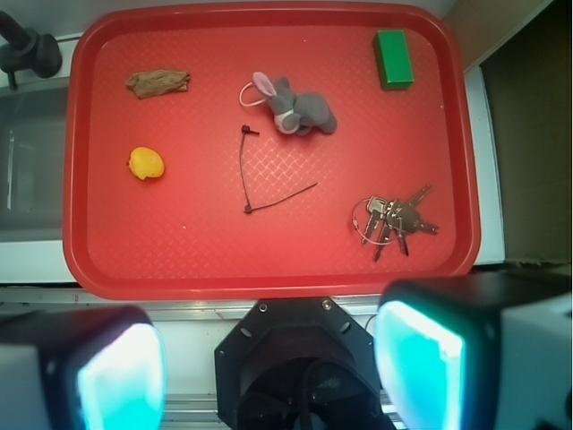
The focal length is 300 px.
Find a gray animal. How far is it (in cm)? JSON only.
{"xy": [301, 112], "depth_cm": 26.6}
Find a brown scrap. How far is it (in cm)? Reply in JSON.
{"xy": [156, 82], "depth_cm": 30.1}
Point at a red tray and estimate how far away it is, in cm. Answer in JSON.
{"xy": [174, 236], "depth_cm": 29.7}
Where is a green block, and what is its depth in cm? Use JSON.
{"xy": [390, 48], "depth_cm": 30.5}
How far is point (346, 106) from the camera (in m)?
0.31
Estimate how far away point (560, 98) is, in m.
0.23
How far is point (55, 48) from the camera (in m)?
0.31
